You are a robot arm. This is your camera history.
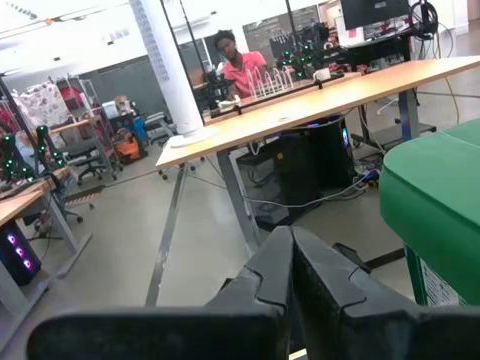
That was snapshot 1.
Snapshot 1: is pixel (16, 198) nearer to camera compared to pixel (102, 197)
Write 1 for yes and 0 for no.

1

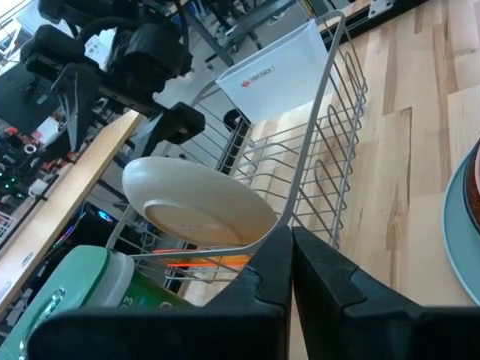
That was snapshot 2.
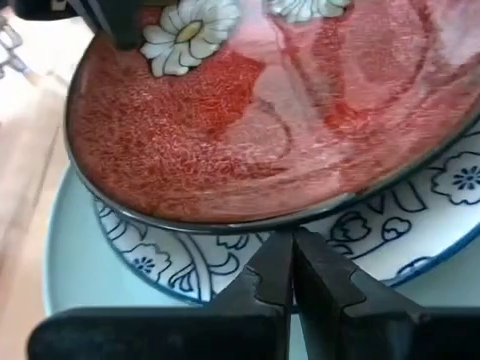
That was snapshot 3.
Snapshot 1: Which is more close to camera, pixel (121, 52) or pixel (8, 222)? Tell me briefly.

The closer one is pixel (8, 222).

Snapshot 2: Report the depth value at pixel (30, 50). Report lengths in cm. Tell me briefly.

It's about 31 cm away.

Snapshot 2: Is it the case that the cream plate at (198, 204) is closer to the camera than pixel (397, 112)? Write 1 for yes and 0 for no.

1

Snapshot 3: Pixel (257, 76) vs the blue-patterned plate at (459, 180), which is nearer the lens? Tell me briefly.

The blue-patterned plate at (459, 180), by the look of it.

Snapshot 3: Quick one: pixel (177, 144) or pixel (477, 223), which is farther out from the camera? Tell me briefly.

Pixel (177, 144) is deeper.

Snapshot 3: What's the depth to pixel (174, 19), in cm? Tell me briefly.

Approximately 20 cm.

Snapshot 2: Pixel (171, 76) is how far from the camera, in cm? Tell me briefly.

Around 36 cm.

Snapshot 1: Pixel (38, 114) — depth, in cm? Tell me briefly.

It's about 424 cm away.

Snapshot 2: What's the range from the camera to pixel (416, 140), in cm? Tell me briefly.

39 cm, roughly.

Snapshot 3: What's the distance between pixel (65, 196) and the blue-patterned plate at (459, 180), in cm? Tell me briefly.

It's about 19 cm.

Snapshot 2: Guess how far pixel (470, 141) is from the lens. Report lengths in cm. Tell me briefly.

34 cm.

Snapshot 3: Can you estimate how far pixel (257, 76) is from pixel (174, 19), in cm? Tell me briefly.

Straight line: 8 cm.

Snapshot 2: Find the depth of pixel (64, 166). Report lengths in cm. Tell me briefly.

The camera is 264 cm from pixel (64, 166).

